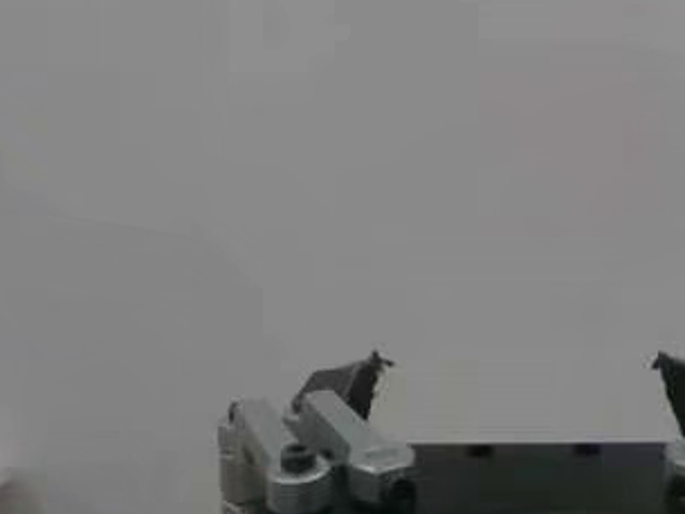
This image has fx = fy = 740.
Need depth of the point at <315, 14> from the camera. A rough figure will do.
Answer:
69 centimetres
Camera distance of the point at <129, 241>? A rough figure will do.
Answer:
76 centimetres
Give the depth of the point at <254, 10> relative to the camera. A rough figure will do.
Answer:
70 centimetres
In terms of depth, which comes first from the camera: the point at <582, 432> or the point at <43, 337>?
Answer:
The point at <582, 432>
